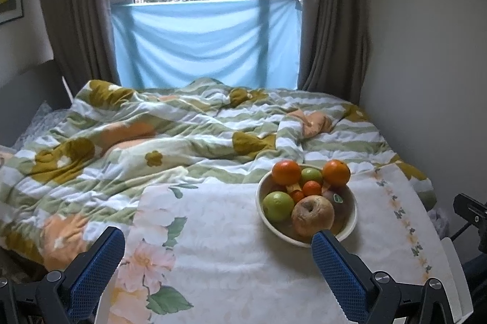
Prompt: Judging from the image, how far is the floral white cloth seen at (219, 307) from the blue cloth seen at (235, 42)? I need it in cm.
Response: 150.4 cm or so.

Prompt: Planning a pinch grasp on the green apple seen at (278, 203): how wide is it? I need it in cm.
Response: Looks like 5.3 cm.

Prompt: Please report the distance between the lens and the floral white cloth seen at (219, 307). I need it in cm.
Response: 27.4 cm from the camera.

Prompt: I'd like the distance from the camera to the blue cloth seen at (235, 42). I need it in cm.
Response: It's 134.8 cm away.

